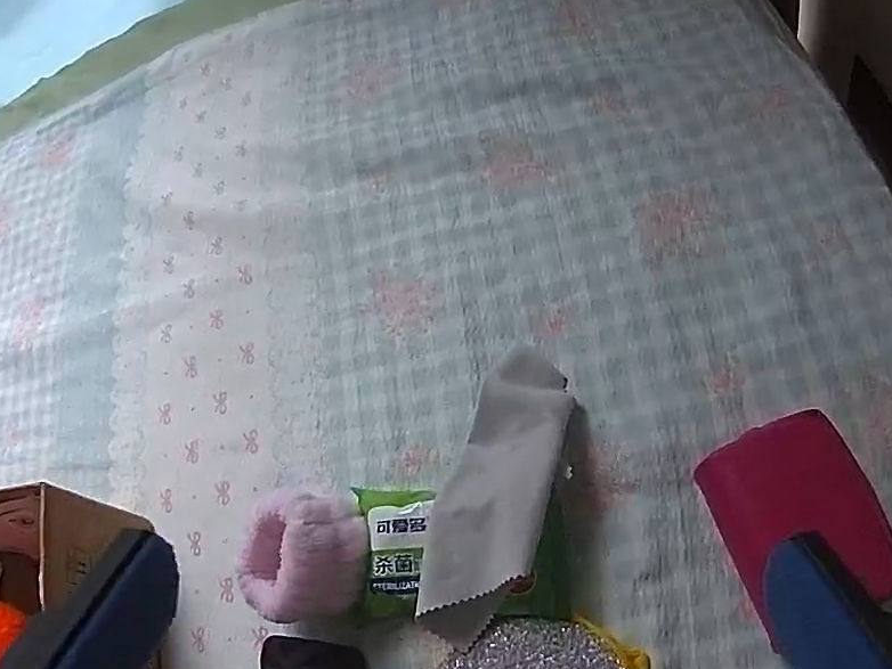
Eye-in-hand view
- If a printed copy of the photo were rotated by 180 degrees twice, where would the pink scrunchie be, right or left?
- left
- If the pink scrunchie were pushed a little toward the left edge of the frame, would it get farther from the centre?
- yes
